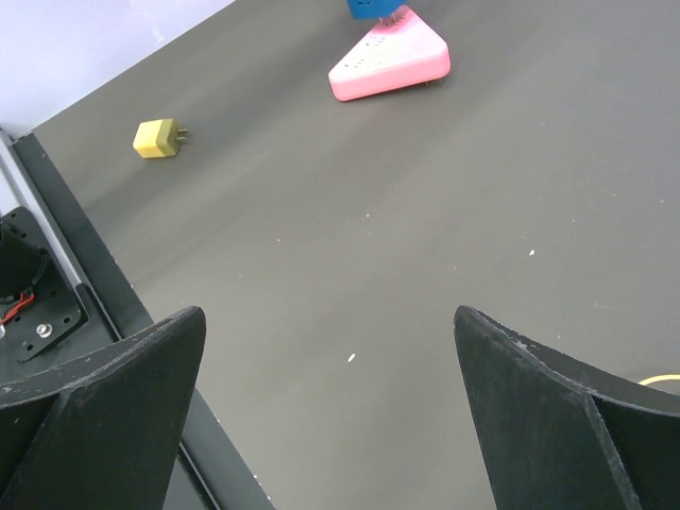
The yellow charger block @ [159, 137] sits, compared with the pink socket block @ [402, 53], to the left in the photo.
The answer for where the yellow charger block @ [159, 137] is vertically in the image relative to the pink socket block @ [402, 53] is down.
